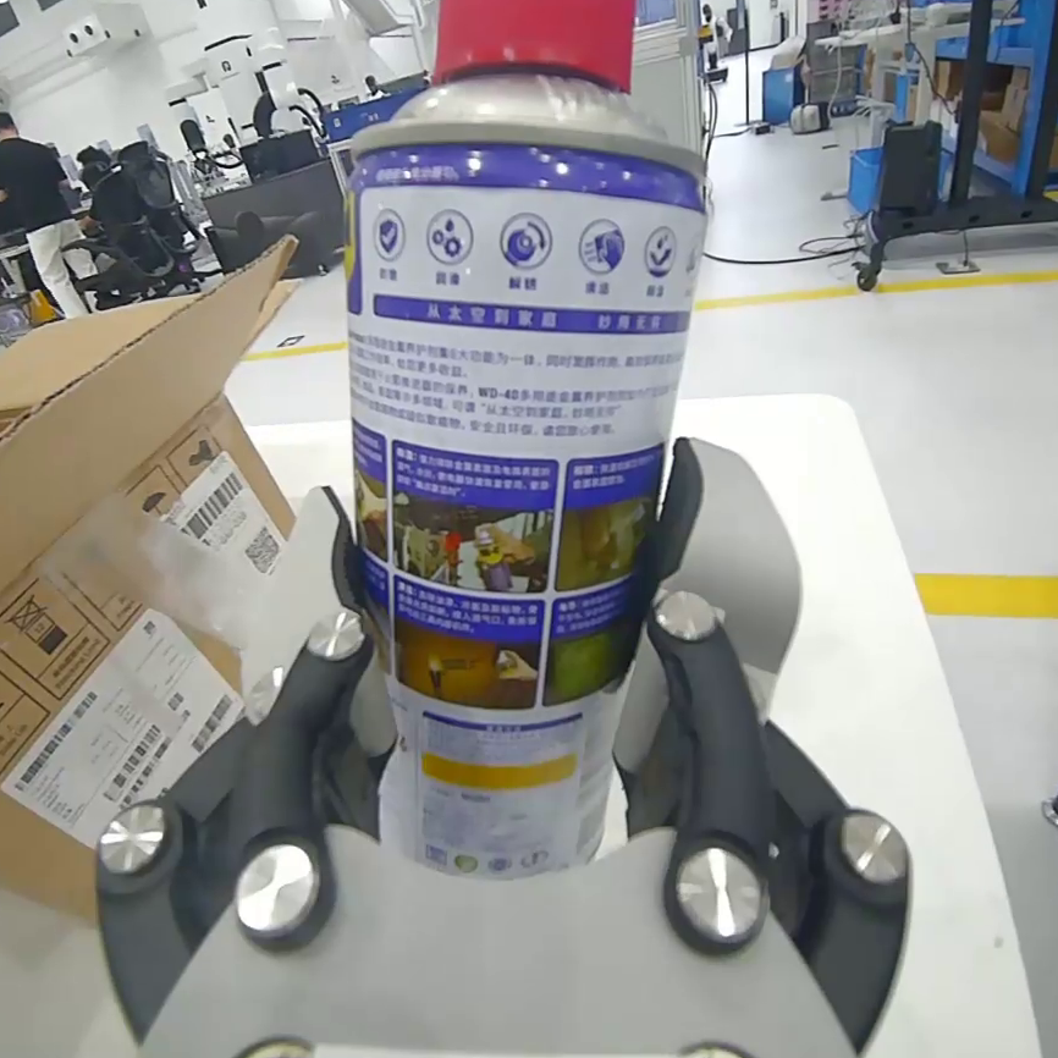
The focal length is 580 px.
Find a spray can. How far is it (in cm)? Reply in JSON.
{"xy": [524, 230], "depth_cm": 7.4}
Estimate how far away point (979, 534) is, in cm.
110.4
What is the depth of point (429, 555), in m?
0.094
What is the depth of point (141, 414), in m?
0.254
